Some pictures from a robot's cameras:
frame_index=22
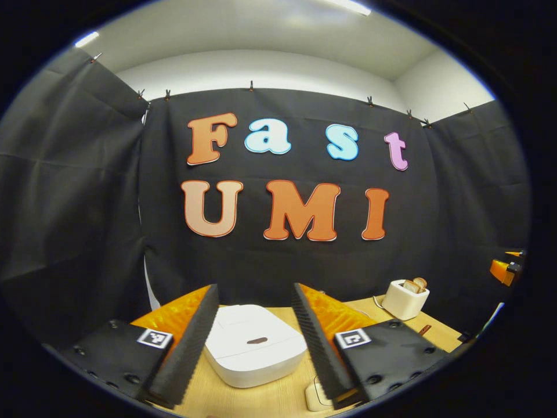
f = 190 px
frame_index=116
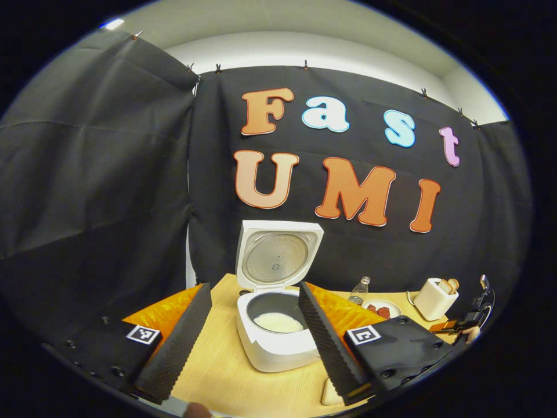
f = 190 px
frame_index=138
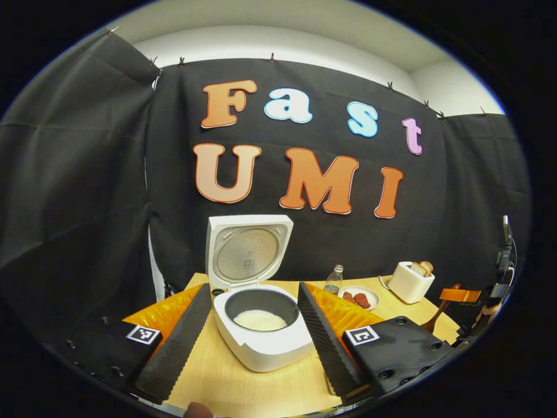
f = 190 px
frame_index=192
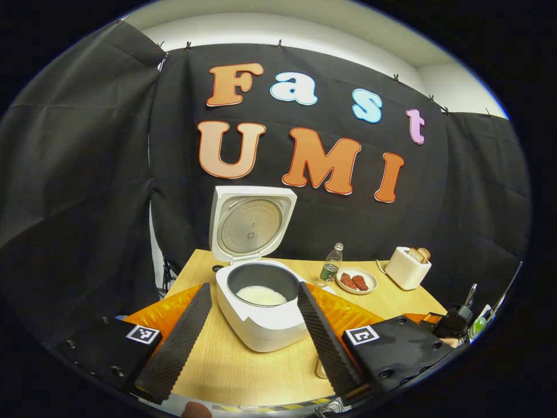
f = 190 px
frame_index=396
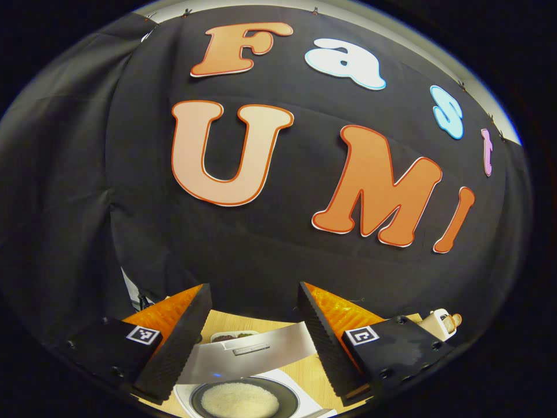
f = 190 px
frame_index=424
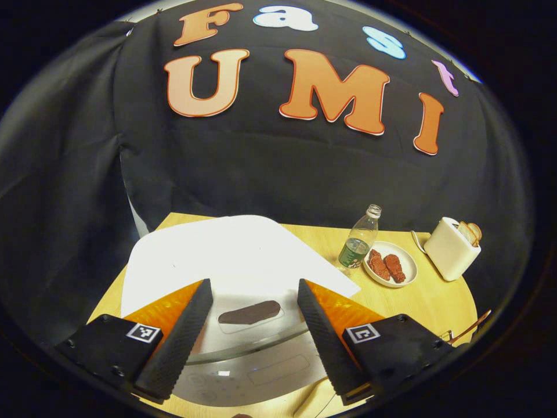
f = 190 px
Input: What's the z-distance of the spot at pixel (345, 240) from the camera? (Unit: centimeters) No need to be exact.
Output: about 60cm
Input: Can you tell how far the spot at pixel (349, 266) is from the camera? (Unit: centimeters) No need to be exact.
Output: about 40cm
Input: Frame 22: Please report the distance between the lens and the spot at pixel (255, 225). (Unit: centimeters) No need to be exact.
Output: about 89cm
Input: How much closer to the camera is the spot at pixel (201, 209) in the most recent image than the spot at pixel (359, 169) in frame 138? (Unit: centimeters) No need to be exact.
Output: 12cm
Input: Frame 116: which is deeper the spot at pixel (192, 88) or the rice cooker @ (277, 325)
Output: the spot at pixel (192, 88)
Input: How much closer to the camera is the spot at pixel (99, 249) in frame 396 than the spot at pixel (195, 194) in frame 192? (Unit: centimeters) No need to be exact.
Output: 44cm
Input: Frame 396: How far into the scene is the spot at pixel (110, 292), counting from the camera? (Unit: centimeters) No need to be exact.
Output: about 49cm
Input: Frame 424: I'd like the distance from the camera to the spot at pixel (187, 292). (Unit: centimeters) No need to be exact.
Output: about 12cm
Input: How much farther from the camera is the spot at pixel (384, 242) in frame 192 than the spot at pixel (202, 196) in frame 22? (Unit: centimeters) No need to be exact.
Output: 15cm
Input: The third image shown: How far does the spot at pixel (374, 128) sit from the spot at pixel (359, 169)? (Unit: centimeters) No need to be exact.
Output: about 30cm
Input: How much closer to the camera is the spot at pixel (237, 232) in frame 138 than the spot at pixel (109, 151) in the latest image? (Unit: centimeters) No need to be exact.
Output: 7cm
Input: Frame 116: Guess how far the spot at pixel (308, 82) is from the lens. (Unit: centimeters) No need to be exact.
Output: about 79cm
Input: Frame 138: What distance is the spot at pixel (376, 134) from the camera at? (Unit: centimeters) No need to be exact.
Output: about 85cm
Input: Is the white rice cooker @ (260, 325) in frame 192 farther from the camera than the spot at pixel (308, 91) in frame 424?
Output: no
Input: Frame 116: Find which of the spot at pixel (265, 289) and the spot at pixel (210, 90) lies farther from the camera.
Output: the spot at pixel (210, 90)
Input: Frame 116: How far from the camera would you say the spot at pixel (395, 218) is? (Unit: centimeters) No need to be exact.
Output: about 81cm
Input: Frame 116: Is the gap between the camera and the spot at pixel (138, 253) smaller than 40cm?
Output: no
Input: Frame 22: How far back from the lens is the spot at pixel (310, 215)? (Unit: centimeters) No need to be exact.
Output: about 90cm
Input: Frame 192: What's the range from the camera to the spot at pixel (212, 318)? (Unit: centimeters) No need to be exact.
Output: about 43cm
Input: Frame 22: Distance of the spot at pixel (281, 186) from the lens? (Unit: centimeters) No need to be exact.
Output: about 89cm
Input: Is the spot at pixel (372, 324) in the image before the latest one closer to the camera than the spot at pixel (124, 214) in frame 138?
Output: yes
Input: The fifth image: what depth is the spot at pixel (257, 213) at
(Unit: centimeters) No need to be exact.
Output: about 49cm
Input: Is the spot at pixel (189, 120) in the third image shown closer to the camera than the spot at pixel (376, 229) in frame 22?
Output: yes
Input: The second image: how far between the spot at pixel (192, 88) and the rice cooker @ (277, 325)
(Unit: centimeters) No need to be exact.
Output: about 139cm
